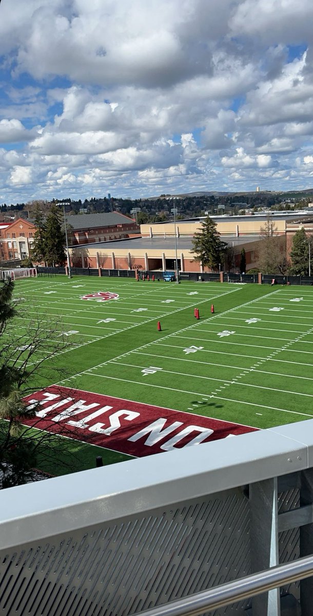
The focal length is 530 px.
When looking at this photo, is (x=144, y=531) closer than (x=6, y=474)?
Yes

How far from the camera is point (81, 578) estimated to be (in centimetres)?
243

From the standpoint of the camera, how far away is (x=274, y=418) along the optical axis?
61.9 feet

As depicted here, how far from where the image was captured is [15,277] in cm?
6259

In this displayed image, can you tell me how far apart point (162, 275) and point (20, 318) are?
1891cm

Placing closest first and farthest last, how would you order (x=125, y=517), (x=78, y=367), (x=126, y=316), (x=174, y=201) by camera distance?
1. (x=125, y=517)
2. (x=78, y=367)
3. (x=126, y=316)
4. (x=174, y=201)

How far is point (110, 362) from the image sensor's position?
88.2ft

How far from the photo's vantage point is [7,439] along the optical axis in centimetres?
1215

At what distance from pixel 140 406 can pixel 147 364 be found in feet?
17.4

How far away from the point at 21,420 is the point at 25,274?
53091 millimetres

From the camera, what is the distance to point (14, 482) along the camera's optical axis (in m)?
11.5

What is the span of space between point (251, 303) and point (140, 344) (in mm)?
12310

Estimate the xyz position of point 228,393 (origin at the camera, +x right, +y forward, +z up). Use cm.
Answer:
(290, 2159, -348)

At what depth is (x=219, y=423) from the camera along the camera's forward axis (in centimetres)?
1877

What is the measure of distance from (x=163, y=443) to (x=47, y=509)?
51.9 feet

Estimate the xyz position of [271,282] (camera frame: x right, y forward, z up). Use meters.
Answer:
(9.99, 46.50, 2.21)

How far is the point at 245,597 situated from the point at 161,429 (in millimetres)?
16948

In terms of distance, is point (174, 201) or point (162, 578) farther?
point (174, 201)

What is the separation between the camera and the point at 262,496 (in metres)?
2.74

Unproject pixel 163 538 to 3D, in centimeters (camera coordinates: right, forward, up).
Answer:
(3, 258, -112)

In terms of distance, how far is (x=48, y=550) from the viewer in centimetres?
231

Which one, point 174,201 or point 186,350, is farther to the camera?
point 174,201

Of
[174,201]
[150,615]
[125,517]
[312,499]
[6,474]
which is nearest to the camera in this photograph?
[150,615]
